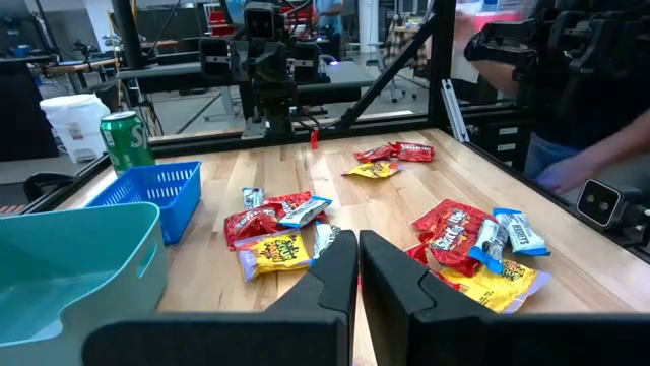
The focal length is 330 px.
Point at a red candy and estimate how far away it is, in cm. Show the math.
Location: (409, 151)
Opposite edges: (394, 149), (433, 154)
Apparent size = √((433 − 394)² + (154 − 149)²) = 39 px
Real size ≈ 6.8 cm
Depth = focal length × real size / apparent size = 330 × 6.8 / 39 = 57.5 cm
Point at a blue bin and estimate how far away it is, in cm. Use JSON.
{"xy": [164, 184], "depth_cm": 50.8}
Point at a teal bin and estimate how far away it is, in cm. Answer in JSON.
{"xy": [84, 255], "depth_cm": 34.8}
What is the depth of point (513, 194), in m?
0.455
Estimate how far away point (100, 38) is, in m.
3.972
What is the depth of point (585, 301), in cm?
28.1
